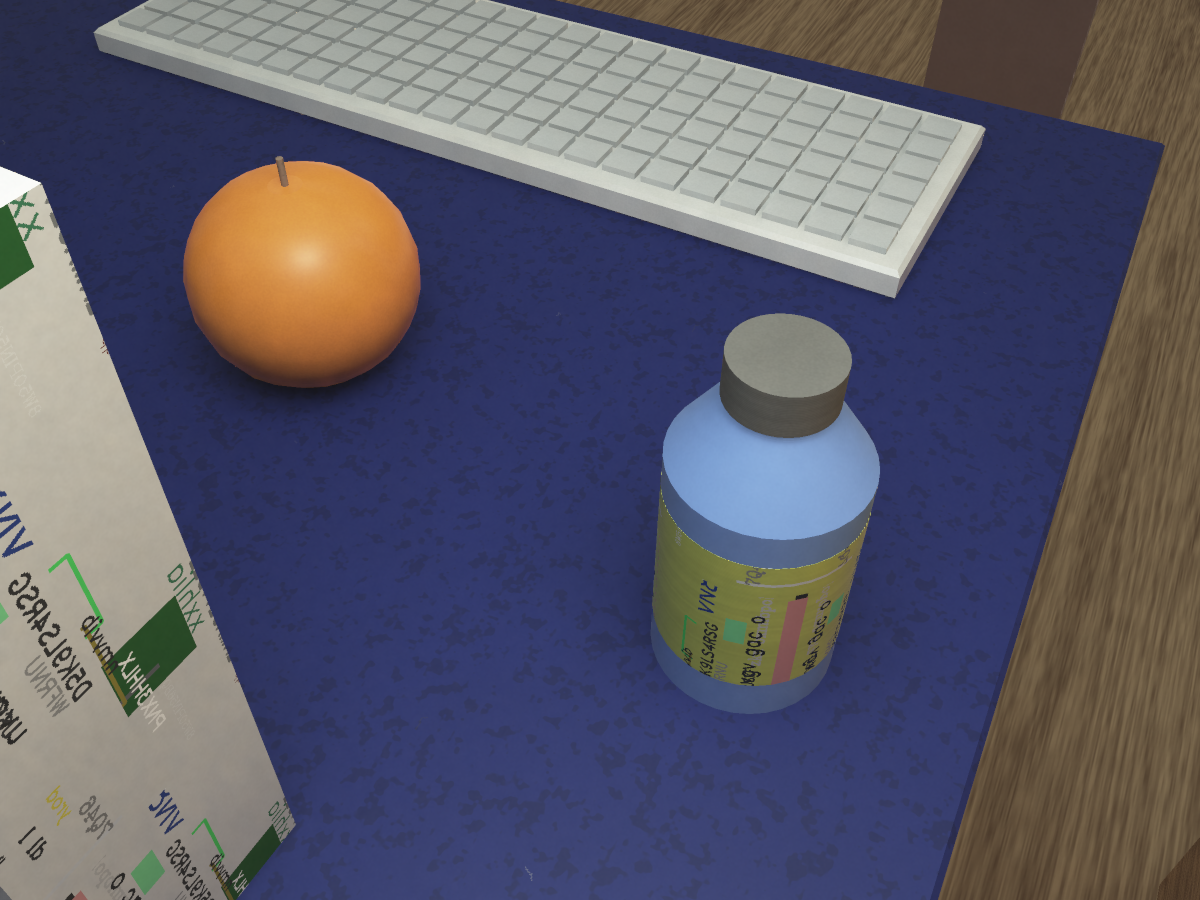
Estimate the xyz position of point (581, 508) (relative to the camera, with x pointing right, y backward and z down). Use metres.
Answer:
(-0.006, -0.387, 0.020)

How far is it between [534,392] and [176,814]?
212 mm

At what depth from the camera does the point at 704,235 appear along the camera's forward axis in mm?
490

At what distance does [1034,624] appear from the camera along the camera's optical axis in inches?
44.69

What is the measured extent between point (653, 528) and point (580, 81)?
270 mm

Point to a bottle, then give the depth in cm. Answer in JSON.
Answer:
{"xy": [761, 519], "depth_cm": 27.5}

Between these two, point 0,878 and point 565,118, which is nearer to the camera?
point 0,878

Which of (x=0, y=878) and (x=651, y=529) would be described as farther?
(x=651, y=529)

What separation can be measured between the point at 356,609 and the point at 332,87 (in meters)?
0.302

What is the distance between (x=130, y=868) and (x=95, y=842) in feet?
0.058

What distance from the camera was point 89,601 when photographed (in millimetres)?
204

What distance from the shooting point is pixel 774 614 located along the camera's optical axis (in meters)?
0.298

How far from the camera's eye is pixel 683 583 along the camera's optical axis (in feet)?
0.999

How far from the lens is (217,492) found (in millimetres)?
391

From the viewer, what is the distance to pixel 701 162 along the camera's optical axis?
51.1 centimetres

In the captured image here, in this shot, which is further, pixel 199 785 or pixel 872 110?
pixel 872 110

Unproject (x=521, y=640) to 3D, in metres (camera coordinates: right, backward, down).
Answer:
(-0.024, -0.350, 0.058)

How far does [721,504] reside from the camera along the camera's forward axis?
10.94 inches
